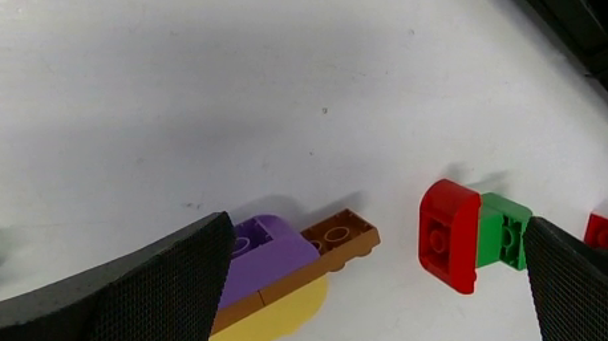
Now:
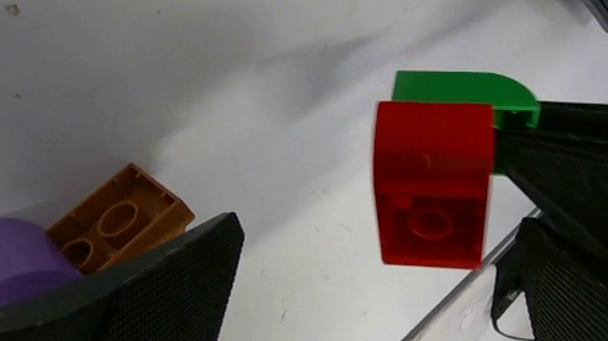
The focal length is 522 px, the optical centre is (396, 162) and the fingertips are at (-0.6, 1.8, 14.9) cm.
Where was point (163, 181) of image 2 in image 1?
[367, 219]
